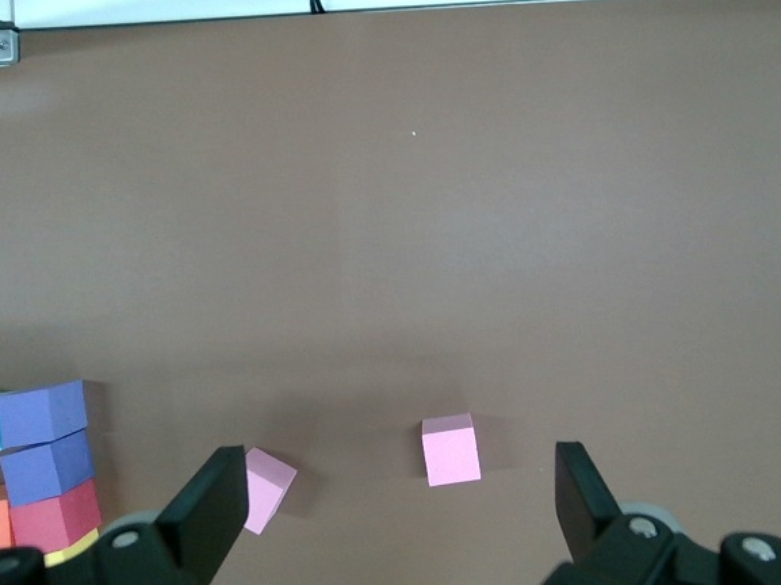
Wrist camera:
### Ignore everything else; how wide is the purple block at [447, 436]? No need to be exact.
The physical width of the purple block at [447, 436] comes out to 59 mm.

### Along the viewing direction, how far away is the purple block at [447, 436]? No need to be exact.
The camera is separated from the purple block at [447, 436] by 597 mm.

### Estimate the distance from the camera to the red block at [49, 524]. No need to be exact.
Seen from the camera, the red block at [49, 524] lies at a depth of 604 mm.

